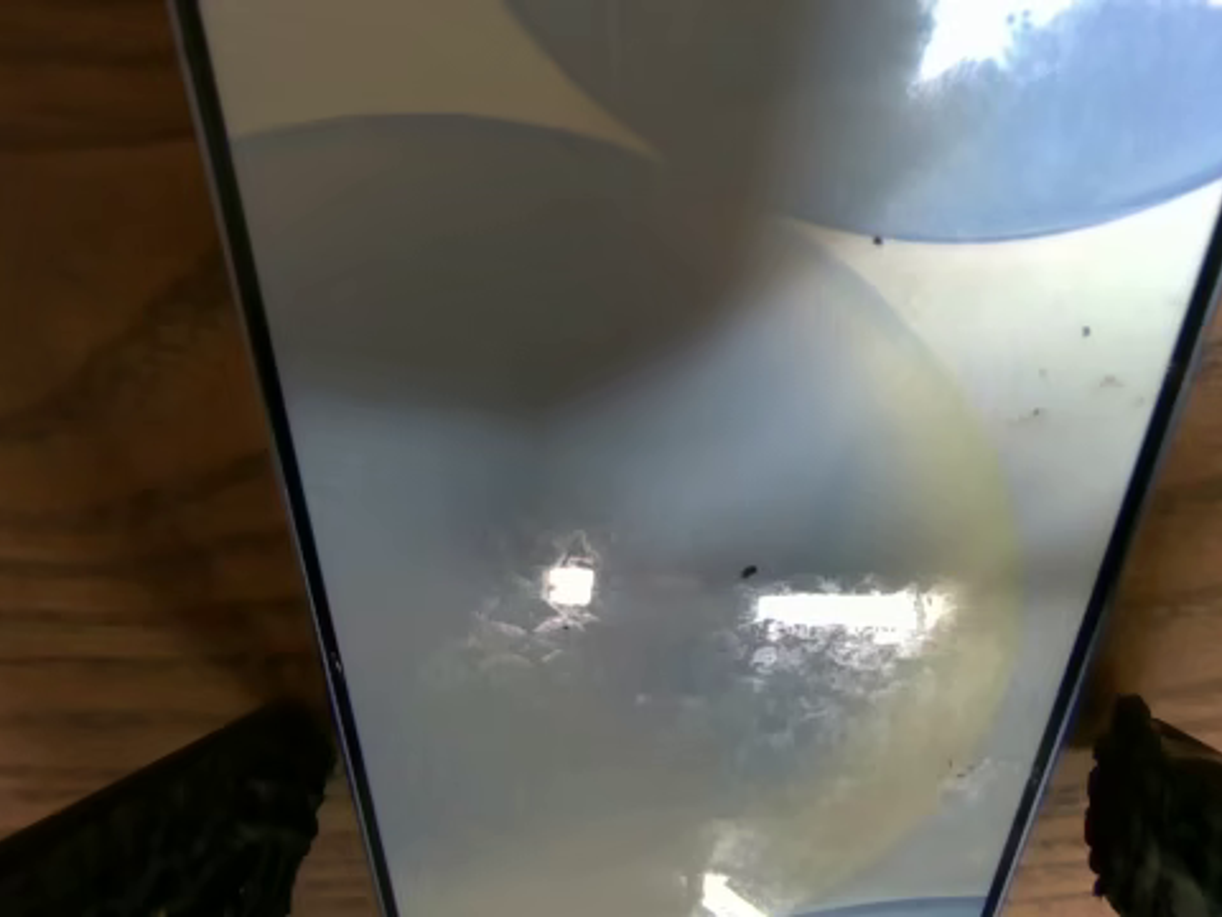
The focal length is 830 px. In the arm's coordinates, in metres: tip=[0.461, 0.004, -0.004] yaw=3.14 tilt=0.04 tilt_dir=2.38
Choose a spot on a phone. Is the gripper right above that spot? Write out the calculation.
Phone: pixel (731, 278)
Going straight down, the gripper lands at: (706, 752)
Error right in the picture ≈ 0.002 m
Error up in the picture ≈ 0.057 m
Picture right, in the arm's axes = (cos(yaw), sin(yaw)) = (cos(3.14), sin(3.14)) = (-1.000, 0.002)
Picture up, in the arm's axes = (-sin(yaw), cos(yaw)) = (-0.002, -1.000)
Move = error right × picture right + error up × picture up = 0.002 × (-1.000, 0.002) + 0.057 × (-0.002, -1.000) = (-0.002, -0.057) m
New position = tip + move = (0.461, 0.004) + (-0.002, -0.057) = (0.459, -0.053) m
Length of the move = √((-0.002)² + (-0.057)²) = 0.057 m
Lined up (within 0.02 m)? 0.057 ≥ 0.02, so no
